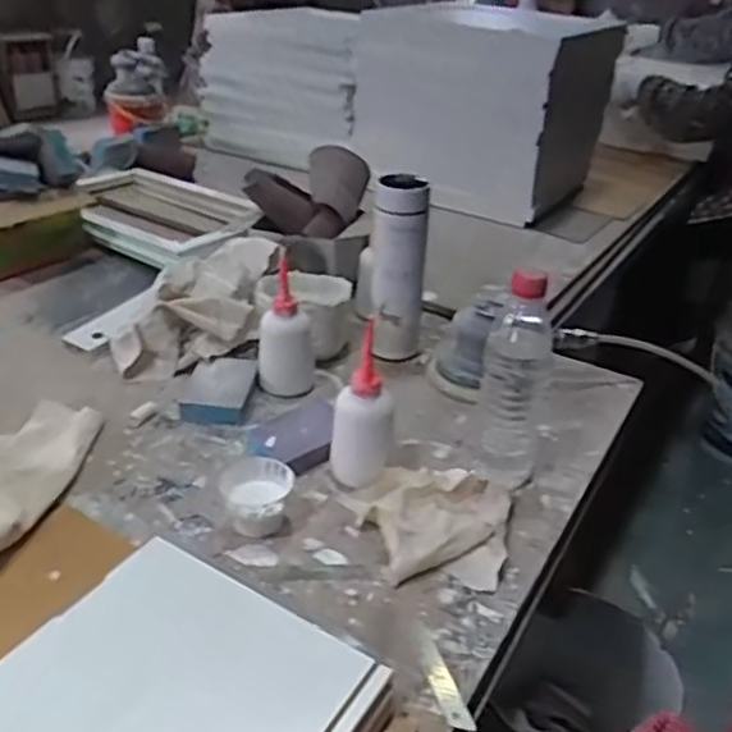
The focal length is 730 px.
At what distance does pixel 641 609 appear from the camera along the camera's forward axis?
172.9cm

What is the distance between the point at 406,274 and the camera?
0.880 m

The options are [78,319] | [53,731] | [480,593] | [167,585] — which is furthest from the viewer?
[78,319]

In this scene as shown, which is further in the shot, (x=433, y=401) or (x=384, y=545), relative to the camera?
(x=433, y=401)

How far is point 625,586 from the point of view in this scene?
175.9cm

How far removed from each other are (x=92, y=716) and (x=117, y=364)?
1.531ft

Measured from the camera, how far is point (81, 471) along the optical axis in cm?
72.7

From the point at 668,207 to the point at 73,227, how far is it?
4.133ft

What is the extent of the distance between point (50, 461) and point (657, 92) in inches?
61.27

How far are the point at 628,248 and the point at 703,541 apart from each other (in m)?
0.841

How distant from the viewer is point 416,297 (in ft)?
2.991

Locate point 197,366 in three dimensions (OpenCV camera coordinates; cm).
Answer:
(-19.4, 0.1, 84.8)

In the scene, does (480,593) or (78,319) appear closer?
(480,593)

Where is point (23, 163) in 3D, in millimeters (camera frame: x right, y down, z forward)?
(-491, -291, 1055)

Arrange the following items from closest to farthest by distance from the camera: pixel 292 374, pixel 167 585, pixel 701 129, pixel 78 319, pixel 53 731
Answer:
pixel 53 731
pixel 167 585
pixel 292 374
pixel 78 319
pixel 701 129

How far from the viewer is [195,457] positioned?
0.755 meters

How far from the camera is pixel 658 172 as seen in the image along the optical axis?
73.55 inches

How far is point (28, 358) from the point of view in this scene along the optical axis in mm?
881

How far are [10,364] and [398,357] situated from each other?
0.465 metres

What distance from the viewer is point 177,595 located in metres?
0.552

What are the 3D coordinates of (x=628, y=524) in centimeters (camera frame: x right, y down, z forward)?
(65.4, 39.3, 182.6)

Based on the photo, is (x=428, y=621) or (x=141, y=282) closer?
(x=428, y=621)

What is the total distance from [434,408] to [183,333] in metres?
0.325
